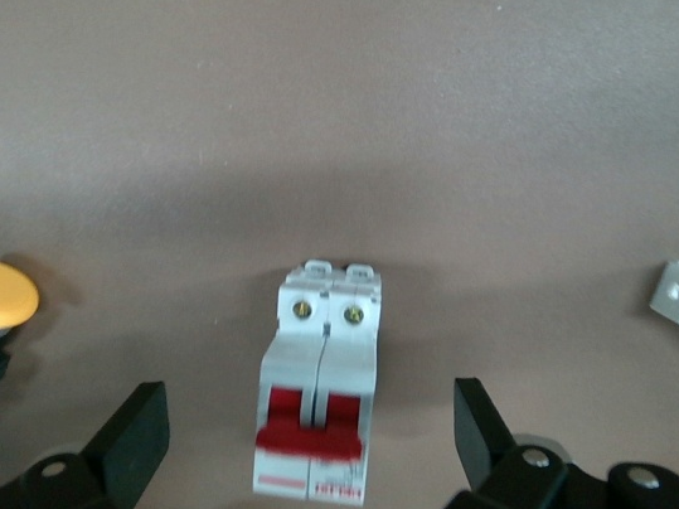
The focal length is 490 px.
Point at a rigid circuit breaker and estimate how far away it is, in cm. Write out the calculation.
Position in the image: (318, 391)
Opposite edges: (260, 374), (374, 386)
Apparent size = √((374 − 260)² + (386 − 374)²) = 115 px
Actual size ≈ 3.5 cm
Depth = focal length × actual size / apparent size = 490 × 3.5 / 115 = 14.9 cm
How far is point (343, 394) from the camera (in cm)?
14.8
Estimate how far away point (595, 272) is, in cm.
20.0
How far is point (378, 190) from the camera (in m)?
0.203
